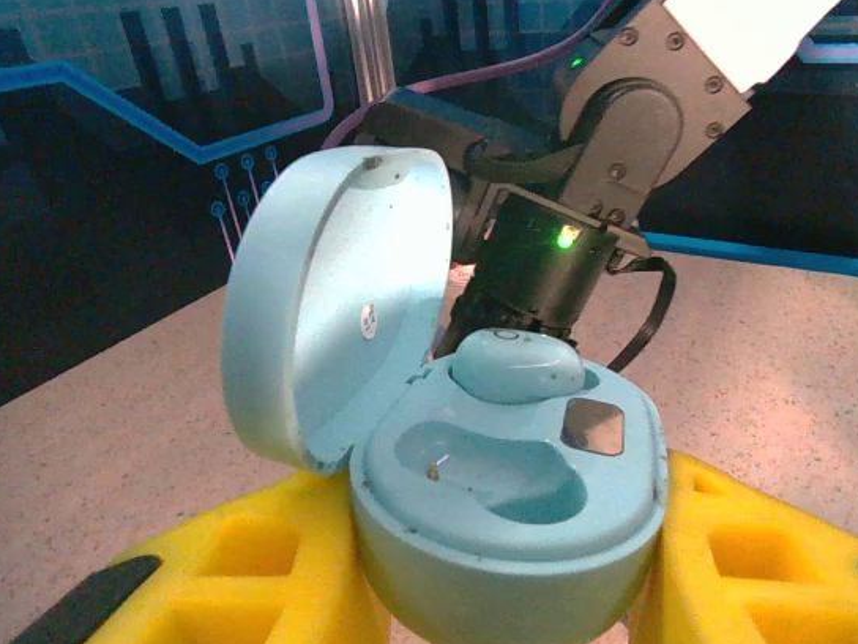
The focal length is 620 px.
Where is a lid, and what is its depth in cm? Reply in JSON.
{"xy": [335, 295], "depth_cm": 8.5}
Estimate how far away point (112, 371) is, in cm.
55.6
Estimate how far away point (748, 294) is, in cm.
59.9
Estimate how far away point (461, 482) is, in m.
0.08
